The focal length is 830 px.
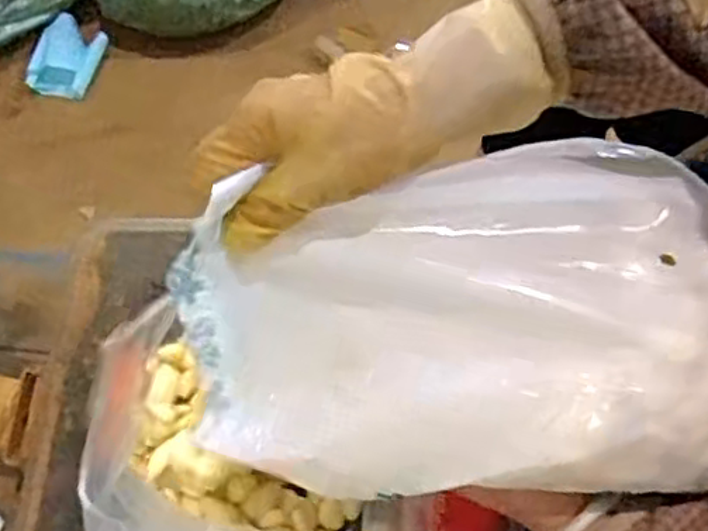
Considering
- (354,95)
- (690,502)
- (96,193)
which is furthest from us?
(96,193)

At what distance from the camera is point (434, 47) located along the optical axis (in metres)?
0.35

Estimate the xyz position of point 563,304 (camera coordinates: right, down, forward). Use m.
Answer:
(0.093, 0.017, 0.366)

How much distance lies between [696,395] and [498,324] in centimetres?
9.0

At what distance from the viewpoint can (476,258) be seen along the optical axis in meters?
0.38

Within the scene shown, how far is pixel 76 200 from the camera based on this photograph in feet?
3.13

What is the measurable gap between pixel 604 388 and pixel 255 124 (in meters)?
0.19

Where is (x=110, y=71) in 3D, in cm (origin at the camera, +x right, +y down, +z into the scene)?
(-29.3, -23.4, 102.5)

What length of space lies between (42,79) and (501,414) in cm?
81.6

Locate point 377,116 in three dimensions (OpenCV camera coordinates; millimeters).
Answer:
(10, -62, 347)

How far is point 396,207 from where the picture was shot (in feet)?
1.26

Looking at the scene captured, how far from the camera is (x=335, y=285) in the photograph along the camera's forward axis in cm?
39.1

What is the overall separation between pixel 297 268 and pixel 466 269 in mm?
79

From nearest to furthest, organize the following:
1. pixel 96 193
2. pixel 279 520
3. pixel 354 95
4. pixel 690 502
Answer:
pixel 354 95, pixel 690 502, pixel 279 520, pixel 96 193

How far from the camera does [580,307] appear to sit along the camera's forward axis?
1.198 feet

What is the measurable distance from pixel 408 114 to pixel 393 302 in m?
0.09

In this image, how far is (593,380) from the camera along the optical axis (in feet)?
1.18

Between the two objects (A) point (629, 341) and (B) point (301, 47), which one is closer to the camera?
(A) point (629, 341)

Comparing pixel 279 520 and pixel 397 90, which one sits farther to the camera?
pixel 279 520

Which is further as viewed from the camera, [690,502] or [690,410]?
[690,502]

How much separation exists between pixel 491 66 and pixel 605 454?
0.17 metres

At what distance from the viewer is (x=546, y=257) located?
0.38 m

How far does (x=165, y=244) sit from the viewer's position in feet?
2.03
